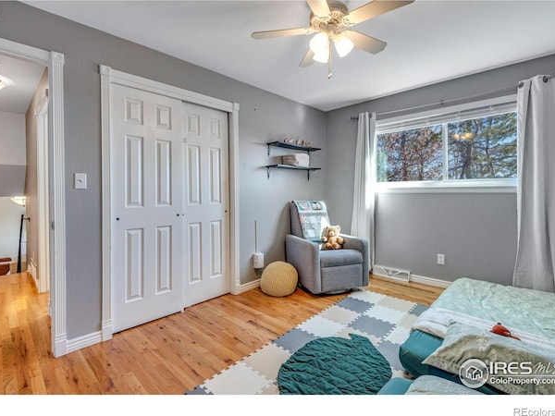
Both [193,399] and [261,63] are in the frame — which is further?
[261,63]

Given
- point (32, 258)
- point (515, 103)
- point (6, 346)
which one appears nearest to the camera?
point (6, 346)

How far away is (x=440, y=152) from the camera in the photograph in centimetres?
325

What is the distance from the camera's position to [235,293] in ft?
9.88

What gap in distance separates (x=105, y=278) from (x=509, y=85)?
4.14 meters

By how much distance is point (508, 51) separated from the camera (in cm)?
242

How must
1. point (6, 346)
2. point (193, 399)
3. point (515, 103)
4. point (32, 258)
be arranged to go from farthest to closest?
point (32, 258), point (515, 103), point (6, 346), point (193, 399)

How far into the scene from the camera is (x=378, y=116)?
364 cm

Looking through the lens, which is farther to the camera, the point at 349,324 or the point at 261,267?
the point at 261,267

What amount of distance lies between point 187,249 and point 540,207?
11.0 ft

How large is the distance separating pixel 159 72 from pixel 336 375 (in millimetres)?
2750

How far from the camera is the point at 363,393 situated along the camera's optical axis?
4.95 feet

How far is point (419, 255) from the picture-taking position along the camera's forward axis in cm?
336

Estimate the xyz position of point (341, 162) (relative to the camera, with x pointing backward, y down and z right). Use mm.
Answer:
(-4061, -699, 980)

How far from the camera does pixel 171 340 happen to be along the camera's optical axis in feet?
6.81

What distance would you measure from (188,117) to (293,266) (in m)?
2.05

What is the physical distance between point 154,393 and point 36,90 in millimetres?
3420

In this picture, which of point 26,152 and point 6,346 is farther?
point 26,152

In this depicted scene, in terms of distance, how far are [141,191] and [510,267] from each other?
370 cm

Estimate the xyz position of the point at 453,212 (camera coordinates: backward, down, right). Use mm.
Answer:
(-3104, 47, 2049)

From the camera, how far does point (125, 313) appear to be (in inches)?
87.8

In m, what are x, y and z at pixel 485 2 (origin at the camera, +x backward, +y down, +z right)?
(-1.79, -1.38, 1.39)

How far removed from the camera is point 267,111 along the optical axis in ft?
11.0
